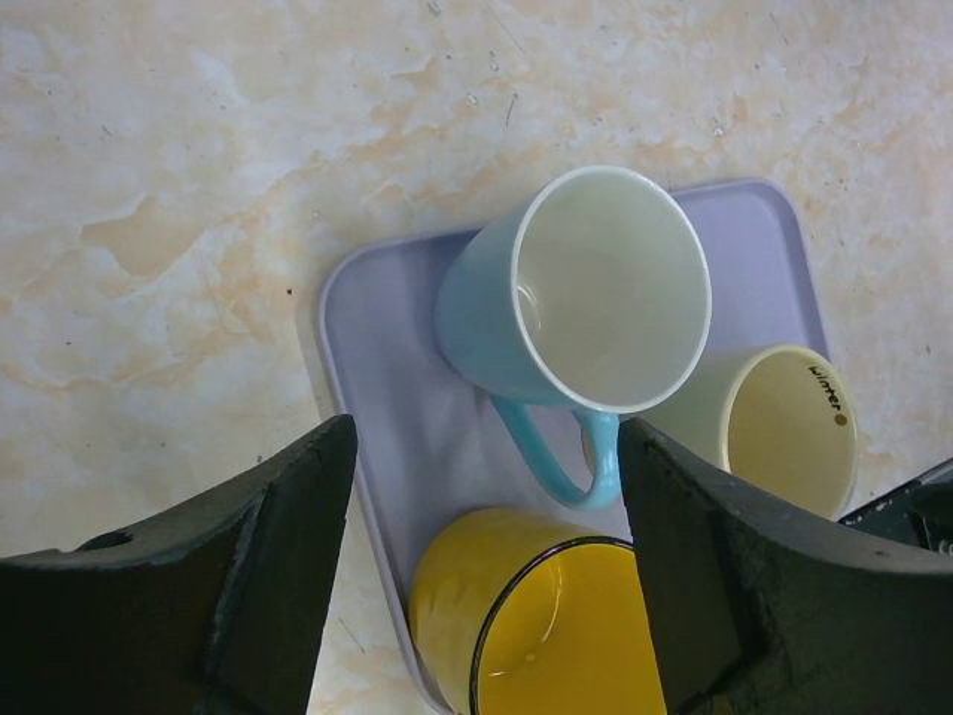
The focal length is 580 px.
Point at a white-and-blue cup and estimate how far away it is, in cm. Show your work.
Position in the image: (574, 306)
Endpoints: (494, 405), (702, 250)
Apparent size = √((702 - 494)² + (405 - 250)²) = 259 px
Real size ≈ 10.6 cm
Depth = focal length · real size / apparent size = 580 · 10.6 / 259 = 23.7 cm
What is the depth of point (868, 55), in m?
0.428
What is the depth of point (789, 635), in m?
0.066
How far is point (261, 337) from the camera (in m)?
0.245
